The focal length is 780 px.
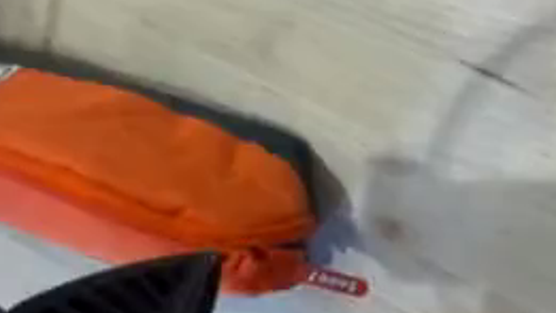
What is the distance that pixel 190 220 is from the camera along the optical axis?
30.2 centimetres

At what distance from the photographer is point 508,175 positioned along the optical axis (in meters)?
0.339

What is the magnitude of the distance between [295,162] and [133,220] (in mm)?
96

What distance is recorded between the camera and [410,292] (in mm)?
361

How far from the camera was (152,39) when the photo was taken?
39.6 cm

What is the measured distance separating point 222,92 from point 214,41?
0.024 m

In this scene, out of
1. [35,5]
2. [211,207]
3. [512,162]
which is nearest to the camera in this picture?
[211,207]

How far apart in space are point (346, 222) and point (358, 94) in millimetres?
61

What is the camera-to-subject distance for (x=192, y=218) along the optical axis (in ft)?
0.992

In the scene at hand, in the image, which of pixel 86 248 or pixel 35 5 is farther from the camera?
pixel 35 5

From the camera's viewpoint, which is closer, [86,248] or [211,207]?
[211,207]

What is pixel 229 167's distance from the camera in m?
0.331

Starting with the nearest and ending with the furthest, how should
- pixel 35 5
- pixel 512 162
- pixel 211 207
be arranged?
pixel 211 207 → pixel 512 162 → pixel 35 5

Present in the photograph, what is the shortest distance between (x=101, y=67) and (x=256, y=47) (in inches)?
3.30

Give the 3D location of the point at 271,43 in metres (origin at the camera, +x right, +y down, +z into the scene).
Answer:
(-0.002, -0.053, 0.373)

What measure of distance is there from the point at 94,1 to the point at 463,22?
183mm

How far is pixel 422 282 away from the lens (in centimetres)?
35.9

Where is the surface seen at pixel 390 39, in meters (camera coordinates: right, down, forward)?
(0.051, -0.053, 0.352)

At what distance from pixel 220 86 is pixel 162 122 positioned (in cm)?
4.6

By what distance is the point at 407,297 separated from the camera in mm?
362

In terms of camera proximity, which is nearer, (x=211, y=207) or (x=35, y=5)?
(x=211, y=207)

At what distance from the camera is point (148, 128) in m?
0.343

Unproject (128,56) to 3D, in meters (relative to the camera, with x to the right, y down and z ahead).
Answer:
(-0.072, -0.049, 0.402)
